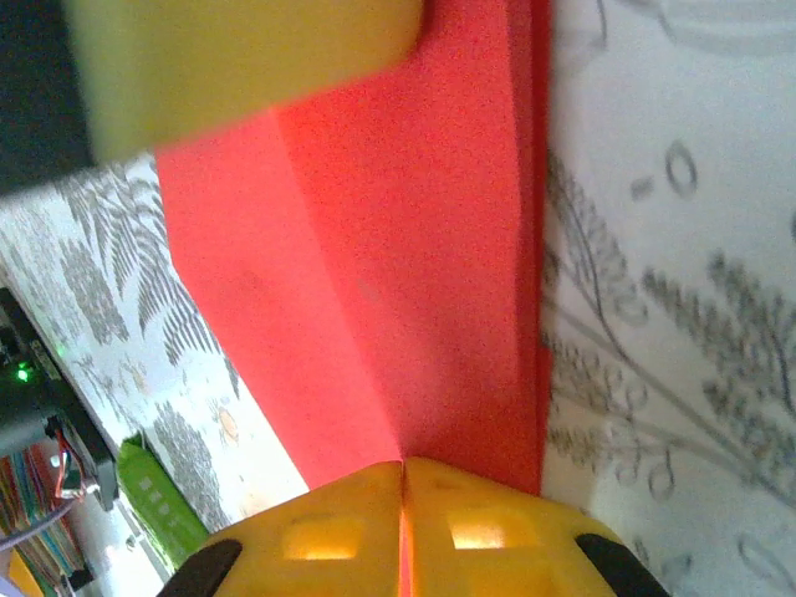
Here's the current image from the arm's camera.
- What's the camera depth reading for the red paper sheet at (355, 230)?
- It's about 3 in away.
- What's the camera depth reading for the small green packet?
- It's about 8 in away.
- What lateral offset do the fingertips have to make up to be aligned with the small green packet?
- 4 in to the left to line up with the small green packet.
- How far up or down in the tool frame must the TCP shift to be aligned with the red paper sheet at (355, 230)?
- For the arm to point straight at the red paper sheet at (355, 230), its up/down shift in the gripper frame is 2 in up.
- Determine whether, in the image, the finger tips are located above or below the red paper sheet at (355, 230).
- The finger tips appear below the red paper sheet at (355, 230) in the image.
